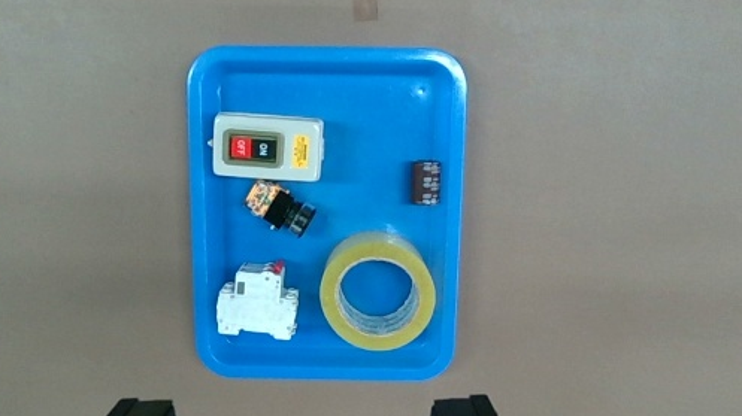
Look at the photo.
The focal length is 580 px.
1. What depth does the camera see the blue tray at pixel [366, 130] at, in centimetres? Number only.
57.2
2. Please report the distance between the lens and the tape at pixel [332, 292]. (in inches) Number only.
21.8
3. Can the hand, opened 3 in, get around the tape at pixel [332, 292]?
No.
